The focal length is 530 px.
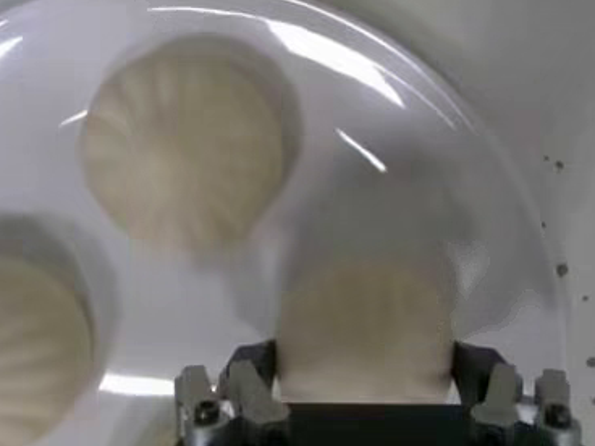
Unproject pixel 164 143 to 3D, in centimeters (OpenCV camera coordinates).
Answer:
(-5.3, -3.2, 21.9)

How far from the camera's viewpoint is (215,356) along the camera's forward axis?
0.781ft

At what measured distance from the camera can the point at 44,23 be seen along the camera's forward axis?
8.71 inches

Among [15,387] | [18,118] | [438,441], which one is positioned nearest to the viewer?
[438,441]

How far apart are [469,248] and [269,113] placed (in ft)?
0.347

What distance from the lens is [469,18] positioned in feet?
0.792

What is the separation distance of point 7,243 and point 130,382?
3.15 inches

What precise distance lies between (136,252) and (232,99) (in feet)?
0.259

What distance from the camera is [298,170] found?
0.233m

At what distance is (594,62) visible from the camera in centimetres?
24.0

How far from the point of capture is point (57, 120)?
0.232 m

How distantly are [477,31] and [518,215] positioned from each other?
0.290 ft

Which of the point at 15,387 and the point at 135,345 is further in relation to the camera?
the point at 135,345

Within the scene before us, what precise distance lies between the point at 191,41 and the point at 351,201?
0.095m

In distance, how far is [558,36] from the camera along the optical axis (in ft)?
0.790

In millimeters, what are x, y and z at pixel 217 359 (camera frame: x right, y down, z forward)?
(-35, 61, 238)

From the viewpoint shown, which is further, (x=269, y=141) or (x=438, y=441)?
(x=269, y=141)

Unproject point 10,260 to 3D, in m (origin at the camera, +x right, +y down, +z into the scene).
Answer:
(-0.117, 0.016, 0.226)

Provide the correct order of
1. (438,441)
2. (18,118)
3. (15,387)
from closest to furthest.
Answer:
(438,441) → (15,387) → (18,118)

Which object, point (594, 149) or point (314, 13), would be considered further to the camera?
point (594, 149)

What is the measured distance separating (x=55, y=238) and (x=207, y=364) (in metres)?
0.086

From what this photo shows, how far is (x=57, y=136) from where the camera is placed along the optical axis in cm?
23.4

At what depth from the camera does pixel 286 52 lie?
0.222 meters
